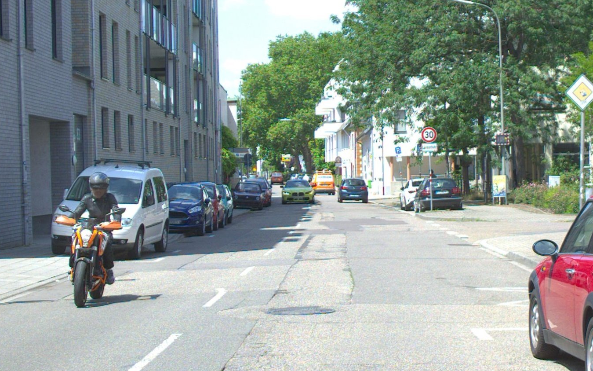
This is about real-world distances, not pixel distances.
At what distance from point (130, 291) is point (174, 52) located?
147ft

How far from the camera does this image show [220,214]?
43.1 meters

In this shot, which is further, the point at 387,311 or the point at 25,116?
the point at 25,116

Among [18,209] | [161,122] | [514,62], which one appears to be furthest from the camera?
[514,62]

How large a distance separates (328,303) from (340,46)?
59214 millimetres

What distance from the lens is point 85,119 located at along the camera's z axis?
1601 inches

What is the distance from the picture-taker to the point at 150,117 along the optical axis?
53.7 m

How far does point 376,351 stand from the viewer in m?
13.1

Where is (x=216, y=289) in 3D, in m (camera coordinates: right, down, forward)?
(-1.12, 1.44, 21.02)

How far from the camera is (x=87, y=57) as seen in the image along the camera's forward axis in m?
43.9

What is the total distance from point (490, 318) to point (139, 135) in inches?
1409

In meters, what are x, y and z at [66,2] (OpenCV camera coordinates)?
(-6.02, -4.73, 39.46)

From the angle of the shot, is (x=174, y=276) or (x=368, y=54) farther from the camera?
(x=368, y=54)

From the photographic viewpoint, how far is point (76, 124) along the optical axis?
1590 inches

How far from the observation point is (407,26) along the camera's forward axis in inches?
2711

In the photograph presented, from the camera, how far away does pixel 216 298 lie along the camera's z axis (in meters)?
19.1

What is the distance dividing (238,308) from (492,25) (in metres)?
55.5

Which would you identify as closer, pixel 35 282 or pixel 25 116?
pixel 35 282

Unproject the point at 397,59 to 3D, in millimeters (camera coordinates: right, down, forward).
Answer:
(4535, -5592, 67568)

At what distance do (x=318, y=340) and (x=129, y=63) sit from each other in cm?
3658

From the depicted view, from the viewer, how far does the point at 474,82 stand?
2541 inches

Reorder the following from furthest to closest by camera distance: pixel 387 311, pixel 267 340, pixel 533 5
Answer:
pixel 533 5 → pixel 387 311 → pixel 267 340

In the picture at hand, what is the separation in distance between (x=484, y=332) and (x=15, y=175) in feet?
62.6
